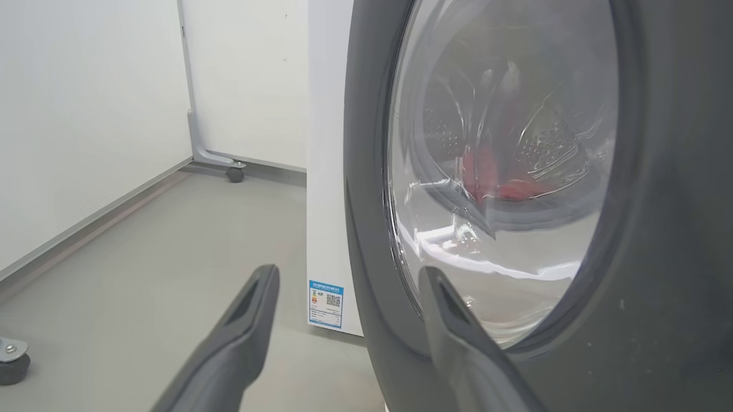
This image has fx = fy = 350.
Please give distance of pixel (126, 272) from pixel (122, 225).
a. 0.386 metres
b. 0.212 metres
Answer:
b
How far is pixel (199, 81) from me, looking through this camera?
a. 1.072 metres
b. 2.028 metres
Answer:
a
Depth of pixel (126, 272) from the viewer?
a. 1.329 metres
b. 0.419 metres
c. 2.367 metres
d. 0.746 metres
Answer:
d
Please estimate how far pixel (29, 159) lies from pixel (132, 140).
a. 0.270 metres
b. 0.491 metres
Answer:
a
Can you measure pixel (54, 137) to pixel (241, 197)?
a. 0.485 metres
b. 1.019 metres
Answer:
a
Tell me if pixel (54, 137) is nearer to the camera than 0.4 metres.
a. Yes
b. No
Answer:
b
